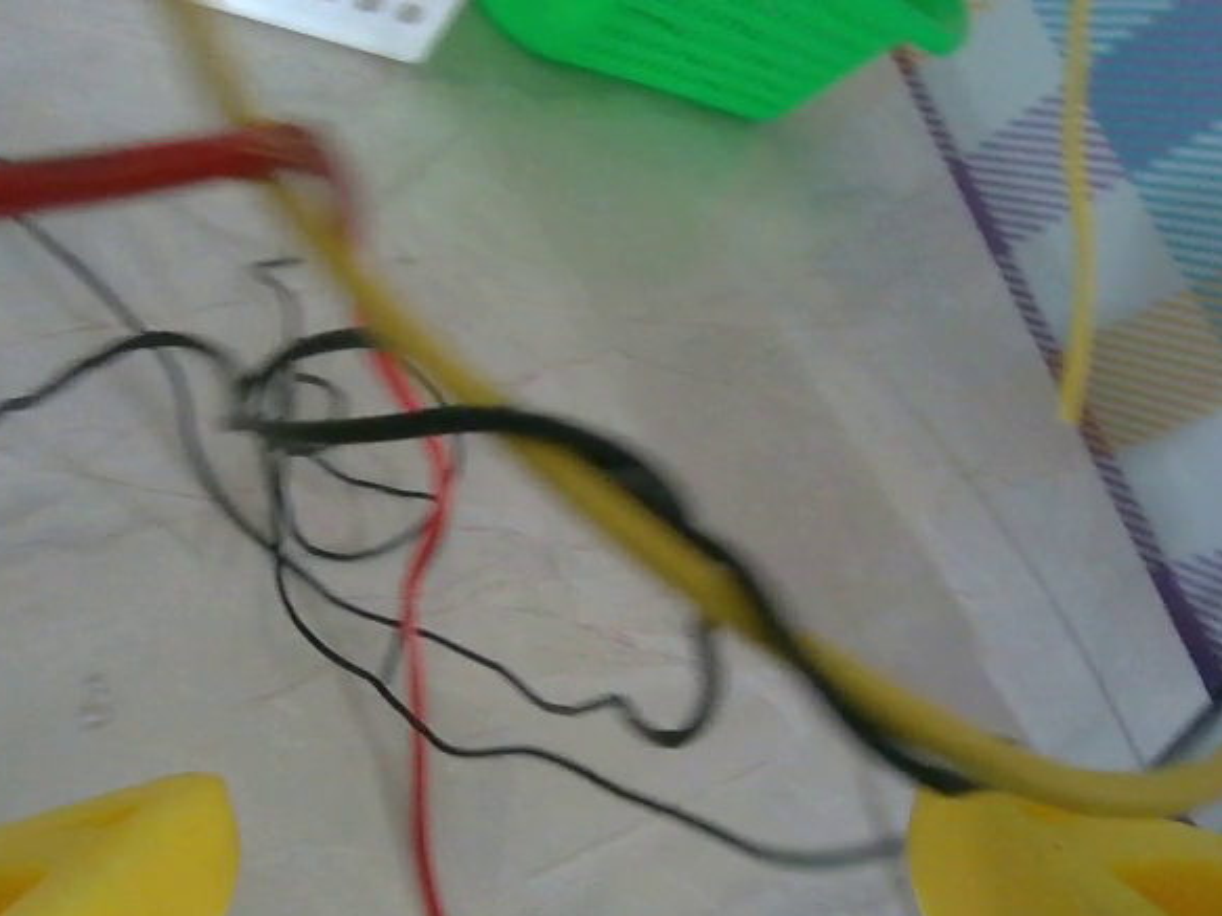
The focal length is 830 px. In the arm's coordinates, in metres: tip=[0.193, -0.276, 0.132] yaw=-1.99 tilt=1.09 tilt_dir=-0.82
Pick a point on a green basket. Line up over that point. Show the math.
Green basket: at (747, 57)
Where the gripper would land: (253, 882)
Gap right in the image ≈ 0.138 m
Gap up in the image ≈ 0.331 m
Image right, in the arm's axes = (cos(yaw), sin(yaw)) = (cos(-1.99), sin(-1.99)) = (-0.407, -0.913)
Image up, in the arm's axes = (-sin(yaw), cos(yaw)) = (0.913, -0.407)
Move = gap right × image right + gap up × image up = 0.138 × (-0.407, -0.913) + 0.331 × (0.913, -0.407) = (0.246, -0.261) m
Goal = tip + move = (0.193, -0.276) + (0.246, -0.261) = (0.439, -0.537) m
Length of the move = √(0.246² + (-0.261)²) = 0.359 m
Lined up before moving (within 0.02 m)? 0.359 ≥ 0.02, so no
